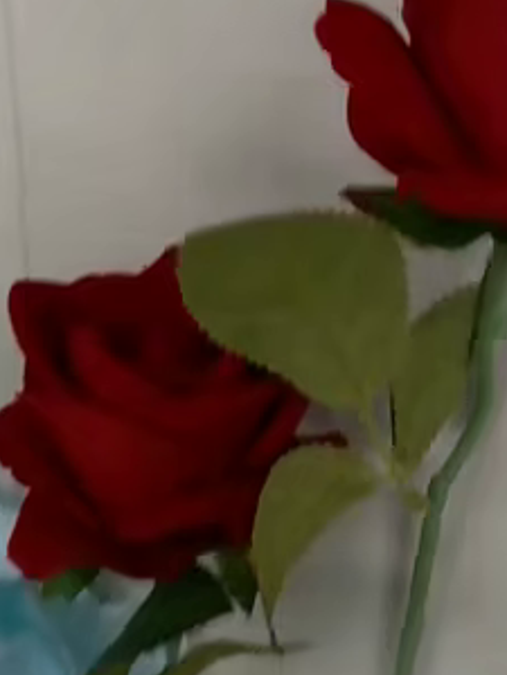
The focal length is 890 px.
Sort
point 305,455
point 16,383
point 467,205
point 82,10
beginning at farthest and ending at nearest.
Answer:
point 16,383
point 82,10
point 305,455
point 467,205

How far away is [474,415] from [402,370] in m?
0.042

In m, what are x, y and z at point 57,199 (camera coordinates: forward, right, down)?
(0.260, -0.057, -0.040)

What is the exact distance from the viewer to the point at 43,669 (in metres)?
0.274

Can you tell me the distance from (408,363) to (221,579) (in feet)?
0.221

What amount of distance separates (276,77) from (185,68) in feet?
0.083

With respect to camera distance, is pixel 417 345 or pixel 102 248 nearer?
pixel 417 345

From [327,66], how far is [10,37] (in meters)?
0.094

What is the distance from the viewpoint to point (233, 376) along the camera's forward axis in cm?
20.0

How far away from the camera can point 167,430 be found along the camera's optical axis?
19.4 cm

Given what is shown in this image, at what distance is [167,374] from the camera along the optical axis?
0.666 feet

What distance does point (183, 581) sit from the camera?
0.212 metres

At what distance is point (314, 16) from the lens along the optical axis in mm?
216

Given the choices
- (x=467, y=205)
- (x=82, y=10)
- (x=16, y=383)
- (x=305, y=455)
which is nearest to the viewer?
(x=467, y=205)

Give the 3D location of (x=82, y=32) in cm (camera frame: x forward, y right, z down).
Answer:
(24.2, -4.6, -8.3)

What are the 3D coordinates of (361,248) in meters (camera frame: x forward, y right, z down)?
(0.174, 0.021, -0.018)

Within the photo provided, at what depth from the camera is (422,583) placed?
0.818 ft

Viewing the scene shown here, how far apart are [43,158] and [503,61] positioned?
0.154 metres

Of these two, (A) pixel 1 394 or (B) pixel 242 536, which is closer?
(B) pixel 242 536

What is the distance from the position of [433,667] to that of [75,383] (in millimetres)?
140

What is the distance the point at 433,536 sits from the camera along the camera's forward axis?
245 mm

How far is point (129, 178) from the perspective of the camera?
0.250m

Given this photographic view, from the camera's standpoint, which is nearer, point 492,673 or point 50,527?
point 50,527
